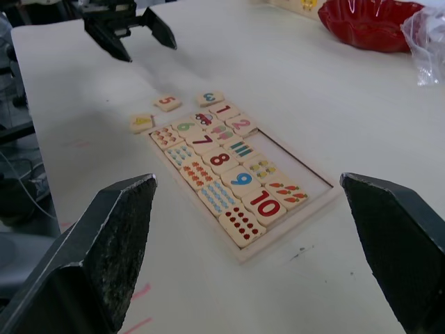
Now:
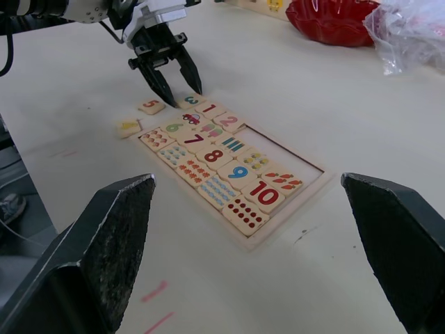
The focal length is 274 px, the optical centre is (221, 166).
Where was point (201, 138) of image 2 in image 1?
[211, 140]
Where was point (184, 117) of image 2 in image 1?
[197, 116]
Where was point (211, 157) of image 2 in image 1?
[216, 160]
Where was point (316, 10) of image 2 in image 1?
[352, 11]
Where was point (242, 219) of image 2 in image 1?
[237, 229]
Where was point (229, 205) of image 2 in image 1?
[227, 213]
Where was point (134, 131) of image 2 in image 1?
[146, 127]
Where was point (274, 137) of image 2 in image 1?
[286, 145]
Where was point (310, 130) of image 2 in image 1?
[325, 140]
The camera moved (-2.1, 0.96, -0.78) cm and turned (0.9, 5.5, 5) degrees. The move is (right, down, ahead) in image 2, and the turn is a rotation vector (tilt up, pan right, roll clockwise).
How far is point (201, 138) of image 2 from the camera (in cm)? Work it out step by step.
Same point in image 1: (211, 140)
Lens distortion: small
Without the rotation = (211, 140) rotated by (-0.9, -5.5, -5) degrees = (182, 146)
Parallax in x = 182 - 201 = -19 px
Pixels from centre = 182 - 221 = -39 px
Depth = (focal length * move right - pixels from centre * move ahead) / parallax = (274 * (-2.1) - (-39) * (-0.78)) / (-19) = (-575.4 - 30.42) / (-19) = -605.82 / (-19) = 31.9 cm
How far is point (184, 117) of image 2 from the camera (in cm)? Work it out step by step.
Same point in image 1: (197, 116)
Lens distortion: small
Without the rotation = (197, 116) rotated by (-0.9, -5.5, -5) degrees = (166, 123)
Parallax in x = 166 - 184 = -18 px
Pixels from centre = 166 - 221 = -55 px
Depth = (focal length * move right - pixels from centre * move ahead) / parallax = (274 * (-2.1) - (-55) * (-0.78)) / (-18) = (-575.4 - 42.9) / (-18) = -618.3 / (-18) = 34.3 cm
